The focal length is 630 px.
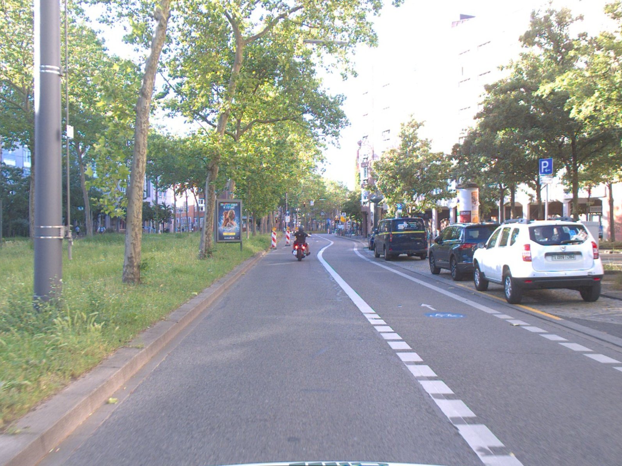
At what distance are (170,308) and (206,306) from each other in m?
1.95

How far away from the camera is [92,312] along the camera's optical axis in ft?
26.5

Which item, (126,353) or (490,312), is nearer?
(126,353)

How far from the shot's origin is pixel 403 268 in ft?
76.7

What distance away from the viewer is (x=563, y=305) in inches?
474

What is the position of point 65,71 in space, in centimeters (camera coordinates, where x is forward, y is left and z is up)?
(848, 333, 209)

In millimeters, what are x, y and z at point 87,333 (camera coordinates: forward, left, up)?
(6591, 2349, -1011)

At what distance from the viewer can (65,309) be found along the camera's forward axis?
7964mm

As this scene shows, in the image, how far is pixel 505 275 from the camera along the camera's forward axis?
13.4 meters

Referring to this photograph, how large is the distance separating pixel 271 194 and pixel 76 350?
40.5m

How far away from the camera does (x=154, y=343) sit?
7432 mm

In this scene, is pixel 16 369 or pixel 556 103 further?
pixel 556 103

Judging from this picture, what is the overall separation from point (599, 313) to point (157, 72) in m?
9.59

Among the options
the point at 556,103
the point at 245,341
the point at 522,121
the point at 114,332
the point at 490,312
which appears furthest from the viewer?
the point at 522,121

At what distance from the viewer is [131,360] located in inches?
255

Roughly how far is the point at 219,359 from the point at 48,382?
89.8 inches

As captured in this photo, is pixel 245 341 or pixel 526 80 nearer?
pixel 245 341

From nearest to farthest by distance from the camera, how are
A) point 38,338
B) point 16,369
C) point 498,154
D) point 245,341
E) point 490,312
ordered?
point 16,369 < point 38,338 < point 245,341 < point 490,312 < point 498,154

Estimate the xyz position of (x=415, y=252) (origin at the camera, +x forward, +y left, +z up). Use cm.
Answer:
(3041, -504, -92)

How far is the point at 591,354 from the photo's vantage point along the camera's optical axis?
768cm

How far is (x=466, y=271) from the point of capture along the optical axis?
18.3 metres

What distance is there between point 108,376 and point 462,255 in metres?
13.9

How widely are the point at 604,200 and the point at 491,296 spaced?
3847cm
